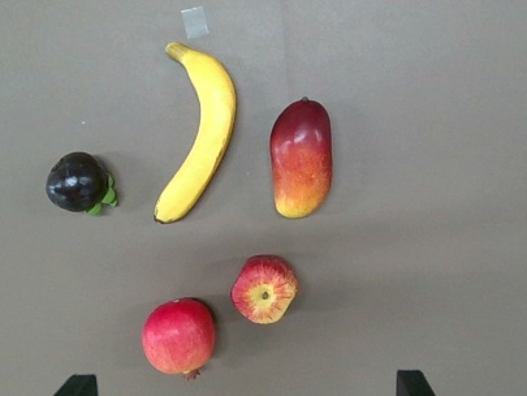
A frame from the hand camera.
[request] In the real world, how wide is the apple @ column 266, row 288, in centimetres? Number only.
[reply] 6.0
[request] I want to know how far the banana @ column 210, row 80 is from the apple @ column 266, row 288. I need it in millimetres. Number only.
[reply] 220
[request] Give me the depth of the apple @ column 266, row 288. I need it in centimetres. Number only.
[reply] 51.5
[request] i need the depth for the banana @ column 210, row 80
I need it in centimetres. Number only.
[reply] 51.4
